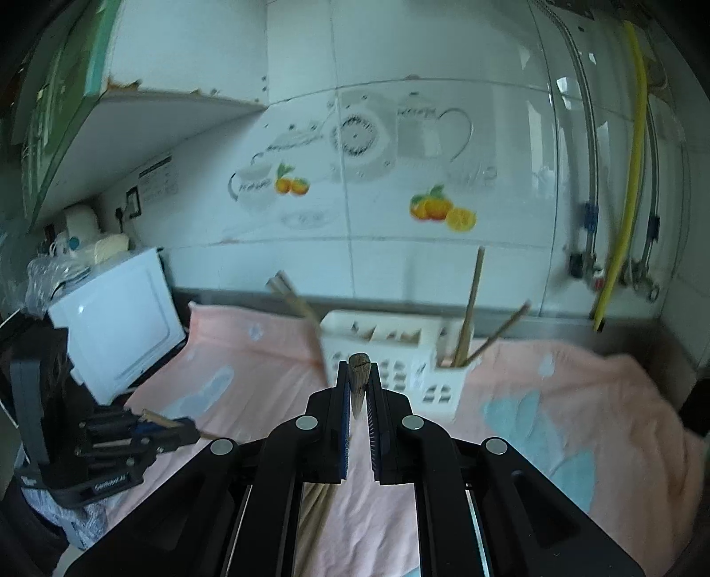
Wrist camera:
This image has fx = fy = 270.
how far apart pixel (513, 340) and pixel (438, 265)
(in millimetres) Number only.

177

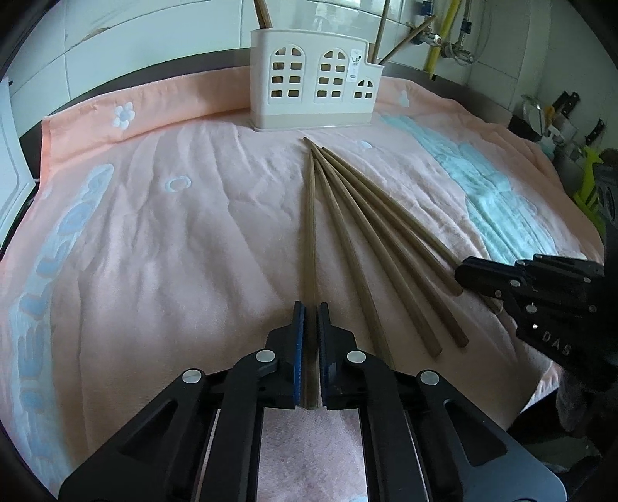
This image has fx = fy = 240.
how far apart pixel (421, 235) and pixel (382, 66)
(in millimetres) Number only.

278

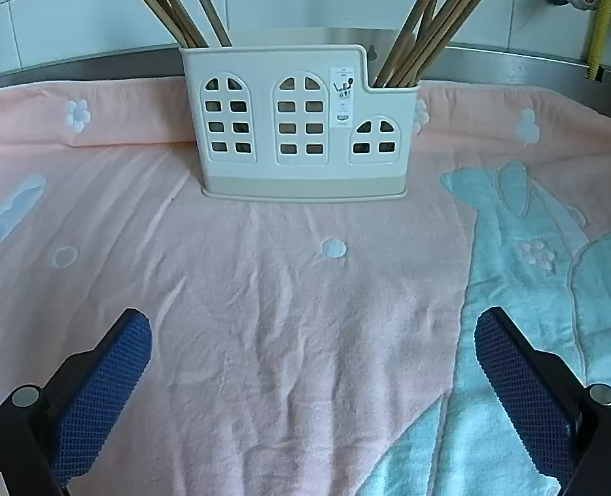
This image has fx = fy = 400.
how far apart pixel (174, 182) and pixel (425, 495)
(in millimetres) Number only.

347

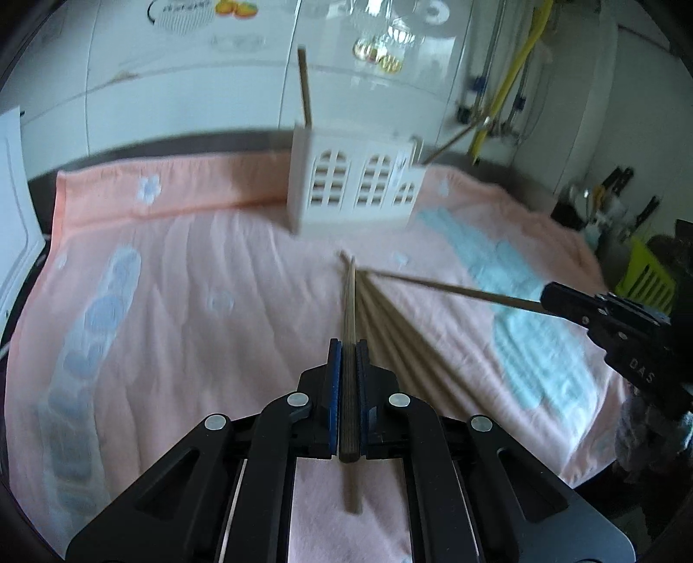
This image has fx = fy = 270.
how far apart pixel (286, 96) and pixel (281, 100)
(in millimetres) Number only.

11

